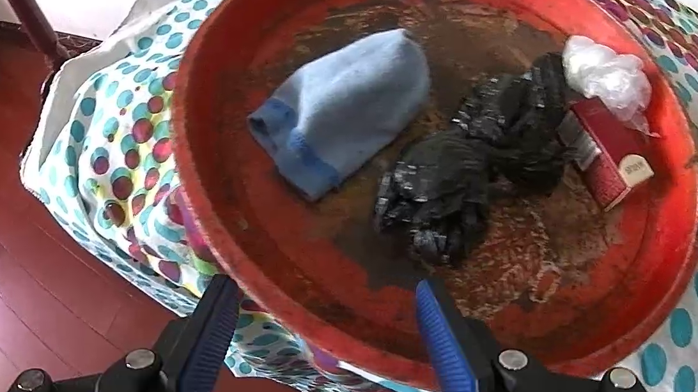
If only the right half of the picture were blacked out, would the white plastic bag located at (607, 75) be mostly blacked out too?
yes

Suppose the picture is rotated 270 degrees clockwise. Is the white plastic bag located at (607, 75) then in the bottom or top half?
top

